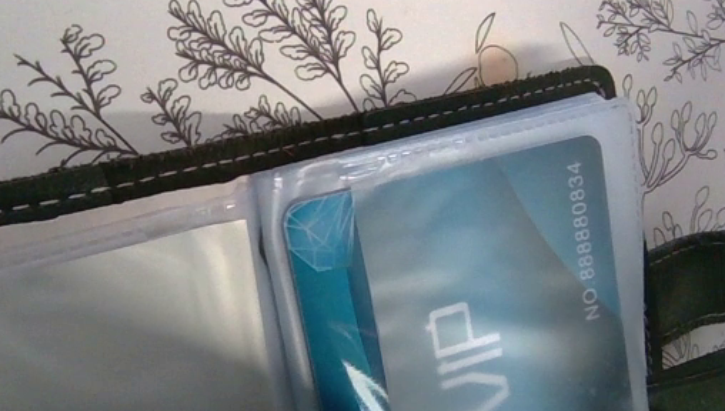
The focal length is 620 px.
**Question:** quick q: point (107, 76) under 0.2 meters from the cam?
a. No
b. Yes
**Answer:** b

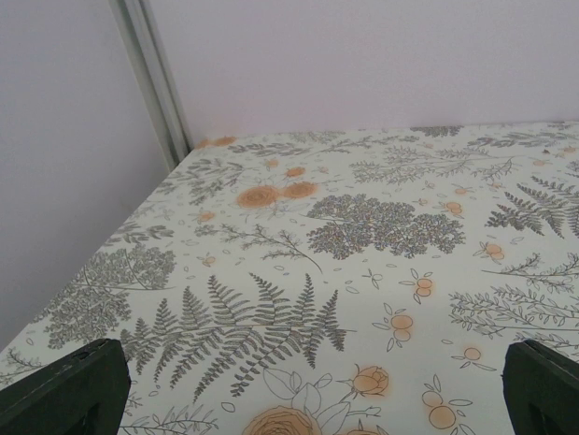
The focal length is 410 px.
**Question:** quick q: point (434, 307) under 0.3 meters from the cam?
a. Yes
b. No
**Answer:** a

